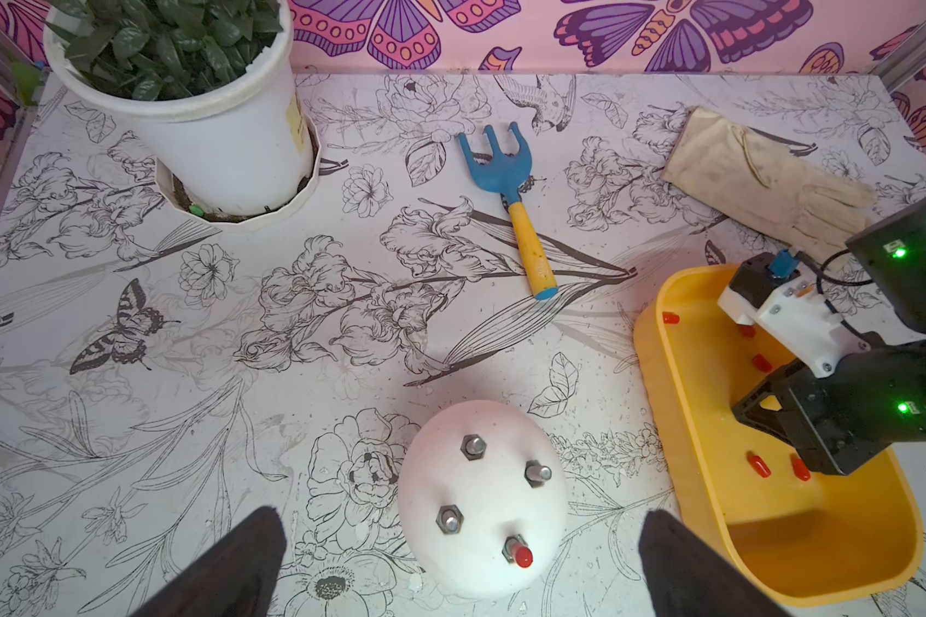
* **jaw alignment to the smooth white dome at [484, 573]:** 1 centimeter to the right, 13 centimeters down
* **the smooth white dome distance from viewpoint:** 21 centimeters
